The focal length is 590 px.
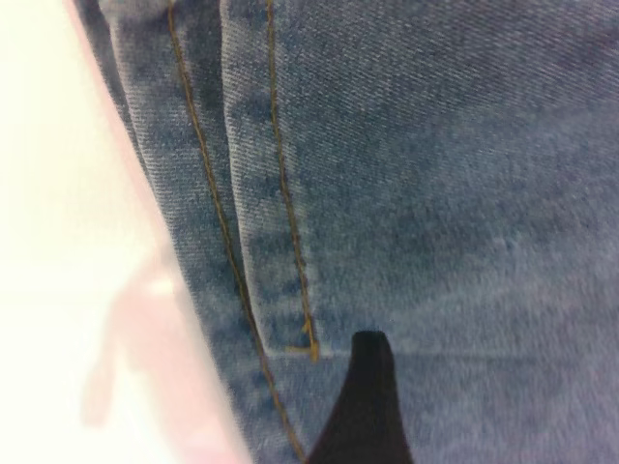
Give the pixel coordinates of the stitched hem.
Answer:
(281,222)

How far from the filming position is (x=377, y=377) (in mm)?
105
